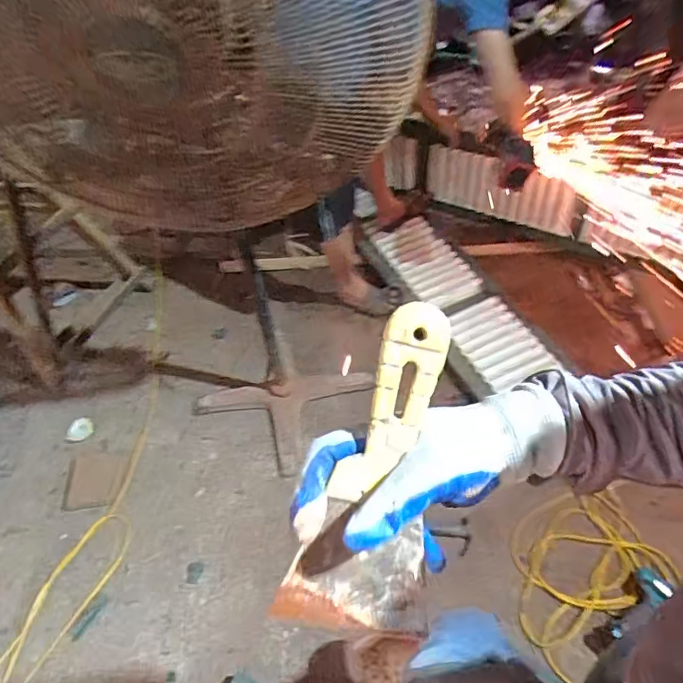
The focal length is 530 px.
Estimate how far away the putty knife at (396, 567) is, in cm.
31.8
